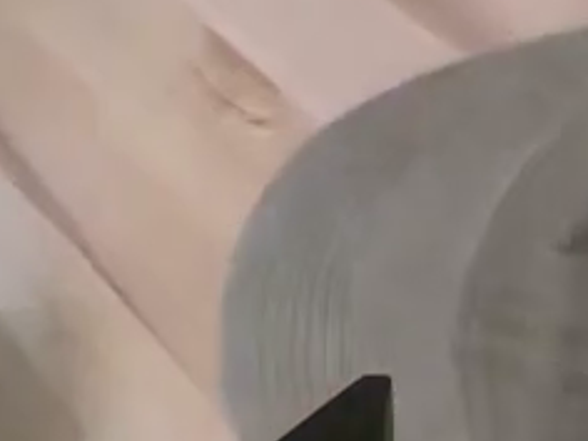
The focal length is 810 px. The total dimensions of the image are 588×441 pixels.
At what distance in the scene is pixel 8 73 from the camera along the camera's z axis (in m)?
0.334

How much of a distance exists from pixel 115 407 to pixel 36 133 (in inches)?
4.19

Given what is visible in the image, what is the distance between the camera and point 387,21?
23.8 cm

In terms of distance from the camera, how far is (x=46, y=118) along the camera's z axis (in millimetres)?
320

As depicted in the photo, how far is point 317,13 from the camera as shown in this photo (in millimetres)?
253

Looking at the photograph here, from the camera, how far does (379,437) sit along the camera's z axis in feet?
0.289

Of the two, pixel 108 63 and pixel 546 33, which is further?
pixel 108 63

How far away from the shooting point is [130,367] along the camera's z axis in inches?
11.32

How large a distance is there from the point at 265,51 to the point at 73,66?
0.085 metres

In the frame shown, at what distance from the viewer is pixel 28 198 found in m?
0.323

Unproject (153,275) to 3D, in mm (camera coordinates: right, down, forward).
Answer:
(-46, 19, 284)

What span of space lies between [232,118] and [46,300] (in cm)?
10.3

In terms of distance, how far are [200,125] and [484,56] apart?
101 millimetres

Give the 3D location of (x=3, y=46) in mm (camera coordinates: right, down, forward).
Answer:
(-107, -65, 337)

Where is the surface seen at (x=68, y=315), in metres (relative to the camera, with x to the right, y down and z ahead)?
(-0.078, 0.034, 0.307)

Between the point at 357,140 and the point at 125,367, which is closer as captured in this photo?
the point at 357,140

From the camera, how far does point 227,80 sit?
27.2 cm

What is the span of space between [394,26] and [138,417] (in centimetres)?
15.5

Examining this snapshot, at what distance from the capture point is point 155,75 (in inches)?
11.44

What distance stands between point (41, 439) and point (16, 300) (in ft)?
0.173

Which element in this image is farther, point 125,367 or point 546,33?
point 125,367
